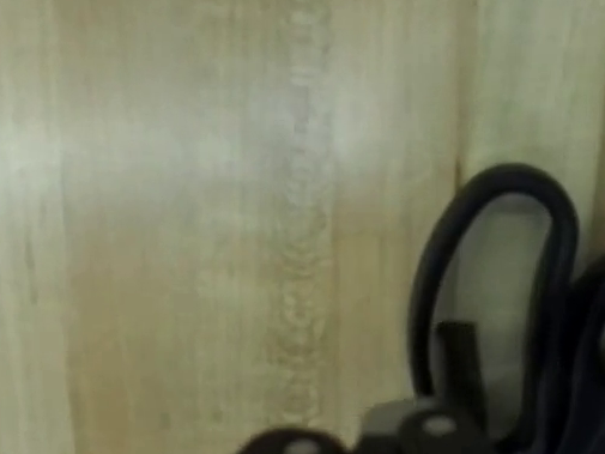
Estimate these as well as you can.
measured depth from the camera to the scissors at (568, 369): 17.4 cm
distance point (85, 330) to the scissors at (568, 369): 10.1 cm
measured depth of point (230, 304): 18.7 cm
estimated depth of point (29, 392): 19.6 cm
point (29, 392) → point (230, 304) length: 4.8 cm
